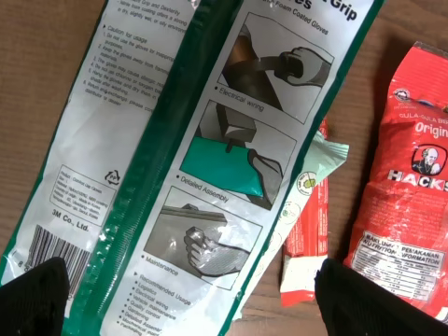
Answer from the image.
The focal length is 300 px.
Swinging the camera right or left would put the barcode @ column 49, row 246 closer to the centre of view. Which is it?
Left.
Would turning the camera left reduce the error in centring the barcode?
Yes.
